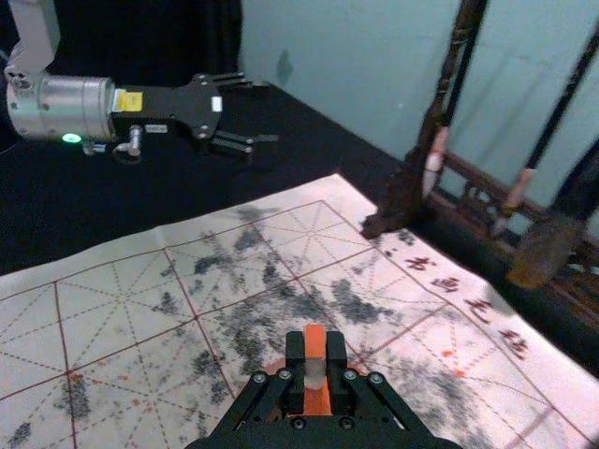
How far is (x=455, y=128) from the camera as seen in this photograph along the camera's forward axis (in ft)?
1.496

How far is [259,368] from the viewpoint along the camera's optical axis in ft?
0.913

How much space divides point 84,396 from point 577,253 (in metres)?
0.360

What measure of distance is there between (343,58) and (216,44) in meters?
0.396

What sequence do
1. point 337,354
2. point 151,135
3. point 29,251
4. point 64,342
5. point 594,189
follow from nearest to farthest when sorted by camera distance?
point 337,354
point 594,189
point 64,342
point 151,135
point 29,251

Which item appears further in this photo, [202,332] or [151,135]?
[151,135]

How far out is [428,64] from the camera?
1.517 feet

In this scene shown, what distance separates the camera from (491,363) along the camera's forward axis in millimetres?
277

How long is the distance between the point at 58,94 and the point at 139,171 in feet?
0.647

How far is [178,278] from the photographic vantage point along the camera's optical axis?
344mm

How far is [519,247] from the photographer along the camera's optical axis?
26.8cm

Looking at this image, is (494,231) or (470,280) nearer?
(494,231)

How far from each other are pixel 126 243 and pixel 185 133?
0.134 m

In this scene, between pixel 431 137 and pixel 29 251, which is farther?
pixel 29 251

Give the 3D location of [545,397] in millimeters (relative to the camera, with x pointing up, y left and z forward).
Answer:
(-126, -181, 266)

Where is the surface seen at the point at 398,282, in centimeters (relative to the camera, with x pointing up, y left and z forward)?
(-5.6, -9.7, 35.2)

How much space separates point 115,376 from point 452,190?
16.14 inches

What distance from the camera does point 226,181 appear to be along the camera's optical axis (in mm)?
485

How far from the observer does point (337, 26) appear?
585mm

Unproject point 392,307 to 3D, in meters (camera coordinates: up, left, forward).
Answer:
(-0.074, -0.085, 0.329)

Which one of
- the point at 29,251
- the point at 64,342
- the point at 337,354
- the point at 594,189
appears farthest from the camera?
the point at 29,251

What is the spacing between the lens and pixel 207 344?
29.1 cm

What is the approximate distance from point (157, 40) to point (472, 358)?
34.75 inches
